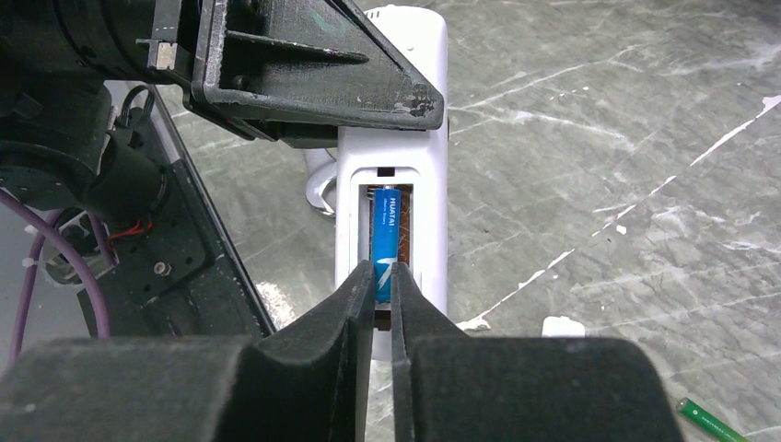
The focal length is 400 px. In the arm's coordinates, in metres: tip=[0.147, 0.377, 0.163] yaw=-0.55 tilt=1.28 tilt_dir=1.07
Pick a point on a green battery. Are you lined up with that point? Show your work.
Green battery: at (711, 424)
Where the gripper would land if lowered straight down: (427, 327)
Error right in the image ≈ 0.167 m
Error up in the image ≈ -0.060 m
Image right, in the arm's axes = (cos(yaw), sin(yaw)) = (cos(-0.55), sin(-0.55)) = (0.853, -0.523)
Image up, in the arm's axes = (-sin(yaw), cos(yaw)) = (0.523, 0.853)
Move = error right * image right + error up * image up = 0.167 * (0.853, -0.523) + (-0.060) * (0.523, 0.853) = (0.111, -0.139) m
Goal = tip + move = (0.147, 0.377) + (0.111, -0.139) = (0.258, 0.238) m
Distance to move = sqrt(0.111^2 + (-0.139)^2) = 0.178 m
Lined up (within 0.02 m)? 0.178 >= 0.02, so no
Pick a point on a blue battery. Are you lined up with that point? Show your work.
Blue battery: at (386, 195)
Where the gripper would land if lowered straight down: (427, 327)
Error right in the image ≈ 0.003 m
Error up in the image ≈ 0.026 m
Image right, in the arm's axes = (cos(yaw), sin(yaw)) = (cos(-0.55), sin(-0.55)) = (0.853, -0.523)
Image up, in the arm's axes = (-sin(yaw), cos(yaw)) = (0.523, 0.853)
Move = error right * image right + error up * image up = 0.003 * (0.853, -0.523) + 0.026 * (0.523, 0.853) = (0.016, 0.021) m
Goal = tip + move = (0.147, 0.377) + (0.016, 0.021) = (0.163, 0.398) m
Distance to move = sqrt(0.016^2 + 0.021^2) = 0.026 m
Lined up (within 0.02 m)? 0.026 >= 0.02, so no
